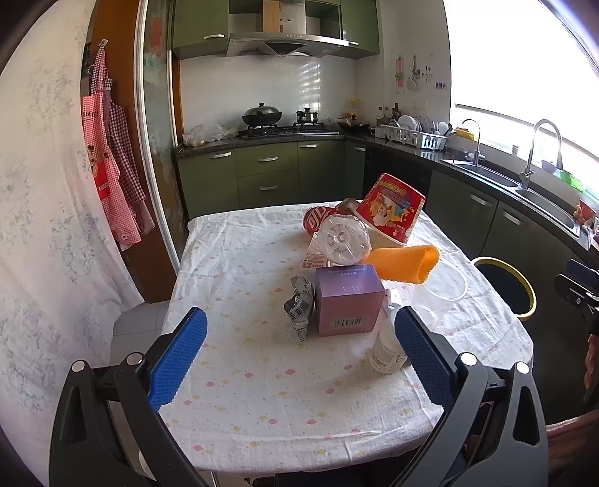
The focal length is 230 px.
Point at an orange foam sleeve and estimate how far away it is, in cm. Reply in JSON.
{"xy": [408, 262], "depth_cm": 25.0}
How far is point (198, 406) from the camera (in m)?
0.199
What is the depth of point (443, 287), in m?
0.350
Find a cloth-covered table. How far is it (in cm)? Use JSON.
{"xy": [262, 375], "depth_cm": 24.2}
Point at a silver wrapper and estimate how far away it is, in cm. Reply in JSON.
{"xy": [300, 311], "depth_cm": 26.6}
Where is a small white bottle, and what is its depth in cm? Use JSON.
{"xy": [386, 348], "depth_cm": 21.4}
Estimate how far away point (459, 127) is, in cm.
114.1
